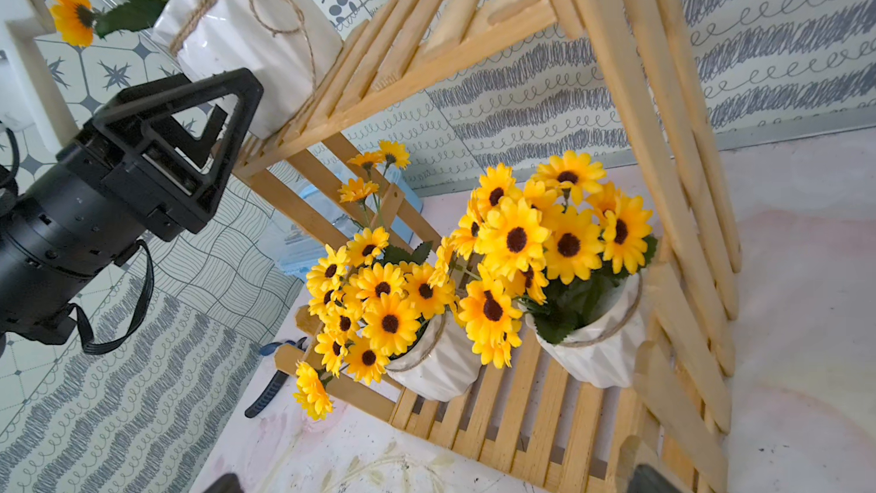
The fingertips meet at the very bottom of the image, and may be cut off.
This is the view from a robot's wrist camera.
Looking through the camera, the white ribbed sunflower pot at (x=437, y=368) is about 35.0 centimeters away.
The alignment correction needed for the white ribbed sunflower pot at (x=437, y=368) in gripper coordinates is 0.4 centimeters to the right and 14.3 centimeters down.
